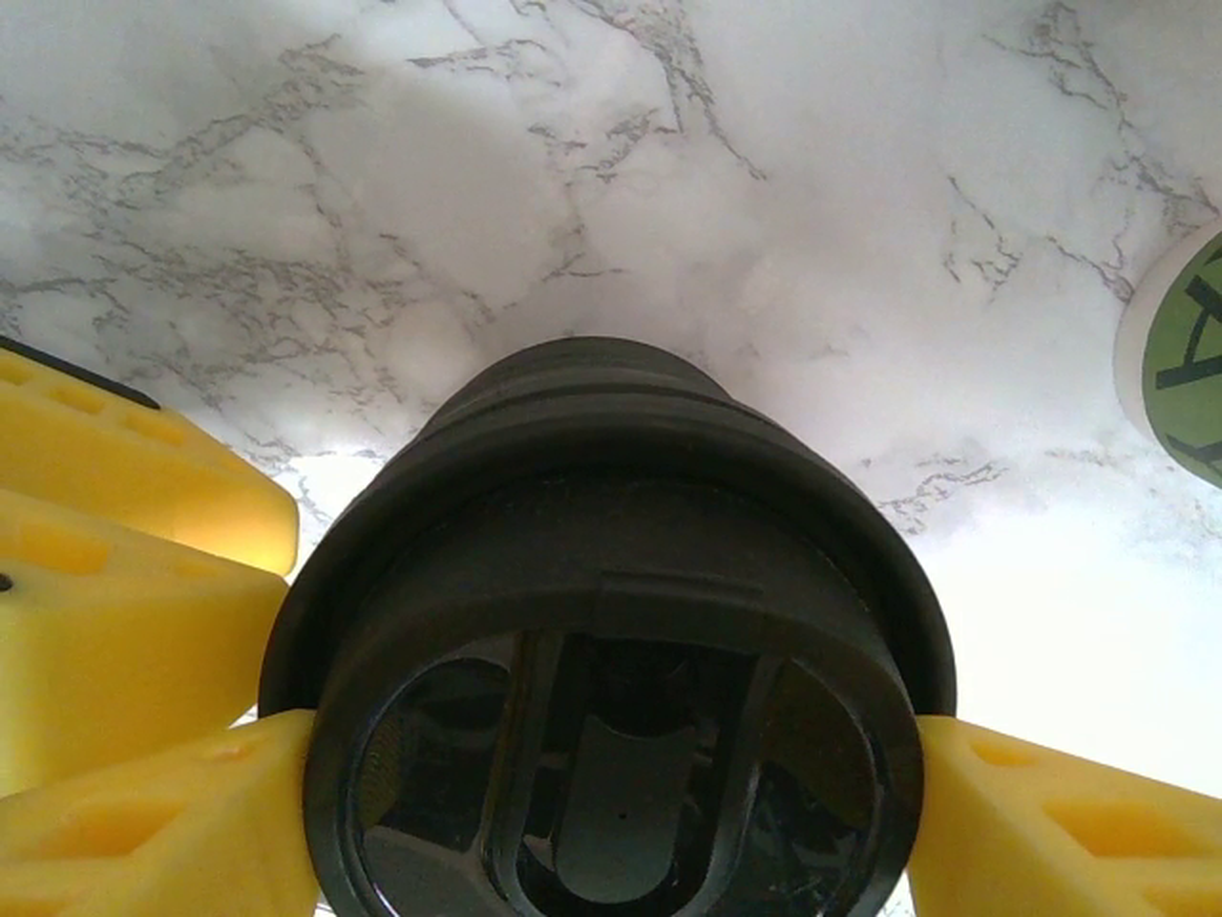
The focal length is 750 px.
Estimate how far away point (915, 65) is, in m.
0.161
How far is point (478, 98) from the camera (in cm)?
16.2
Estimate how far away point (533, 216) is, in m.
0.169
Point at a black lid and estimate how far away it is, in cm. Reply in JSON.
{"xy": [617, 654], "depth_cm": 7.5}
